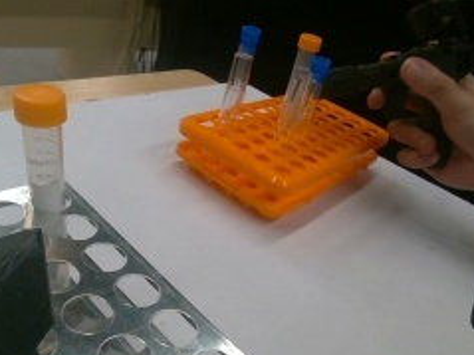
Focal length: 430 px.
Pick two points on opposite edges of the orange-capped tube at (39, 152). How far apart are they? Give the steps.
Real size: about 5.6 cm
Endpoints: (39, 84), (39, 209)
Apparent size = 209 - 84 = 125 px
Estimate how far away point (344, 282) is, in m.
0.340
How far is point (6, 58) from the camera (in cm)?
153.6
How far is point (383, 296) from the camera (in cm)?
33.7
